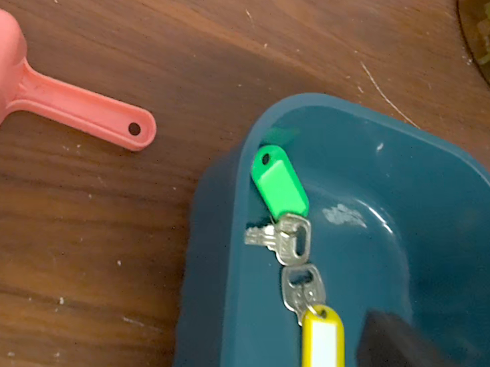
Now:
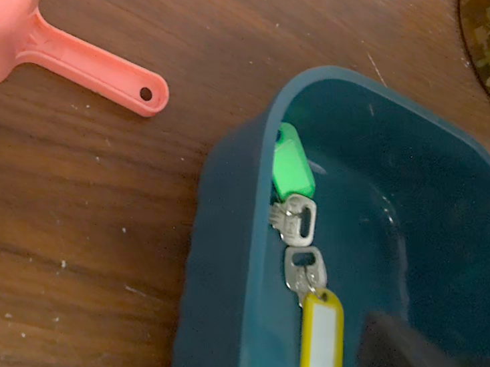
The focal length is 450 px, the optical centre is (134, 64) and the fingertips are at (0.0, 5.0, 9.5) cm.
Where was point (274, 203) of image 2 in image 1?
[266, 226]
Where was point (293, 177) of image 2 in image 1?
[285, 197]
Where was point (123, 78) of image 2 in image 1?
[111, 116]
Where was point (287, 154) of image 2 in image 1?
[278, 175]
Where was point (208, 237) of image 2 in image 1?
[198, 265]
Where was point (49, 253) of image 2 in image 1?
[47, 292]
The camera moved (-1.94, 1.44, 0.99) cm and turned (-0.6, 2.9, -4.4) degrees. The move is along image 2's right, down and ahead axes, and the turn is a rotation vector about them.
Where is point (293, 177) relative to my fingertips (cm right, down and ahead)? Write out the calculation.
Same point in image 1: (285, 197)
Lens distortion: small
With the camera's turn undone = (285, 197) rotated by (0.6, -2.9, 4.4) degrees = (249, 200)
Shift in x = 249 - 293 = -44 px
Pixels from centre = 249 - 134 = 115 px
Depth = (focal length * move right - pixels from centre * move ahead) / shift = (450 * (-1.94) - 115 * 0.99) / (-44) = (-873 - 113.85) / (-44) = -986.85 / (-44) = 22.4 cm
Right of the camera ≈ 7.9 cm
Down from the camera ≈ 5.2 cm
From the fingertips = (right, down, depth) - fingertips = (7.9, 5.2, 22.4) - (0.0, 5.0, 9.5) = (7.9, 0.2, 12.9) cm
If I closed now, would that point be between the fingertips? no
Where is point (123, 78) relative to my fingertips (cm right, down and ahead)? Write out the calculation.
Same point in image 1: (111, 116)
Lens distortion: small
With the camera's turn undone = (111, 116) rotated by (0.6, -2.9, 4.4) degrees = (84, 109)
Shift in x = 84 - 123 = -39 px
Pixels from centre = 84 - 134 = -50 px
Depth = (focal length * move right - pixels from centre * move ahead) / shift = (450 * (-1.94) - (-50) * 0.99) / (-39) = (-873 - (-49.5)) / (-39) = -823.5 / (-39) = 21.1 cm
Right of the camera = (x - centre x) * depth / focal length = (123 - 134) * 21.1 / 450 = -0.5 cm
Down from the camera = (y - centre y) * depth / focal length = (78 - 64) * 21.1 / 450 = 0.7 cm
From the fingertips = (right, down, depth) - fingertips = (-0.5, 0.7, 21.1) - (0.0, 5.0, 9.5) = (-0.5, -4.3, 11.6) cm
If I closed now, would that point be between the fingertips? no
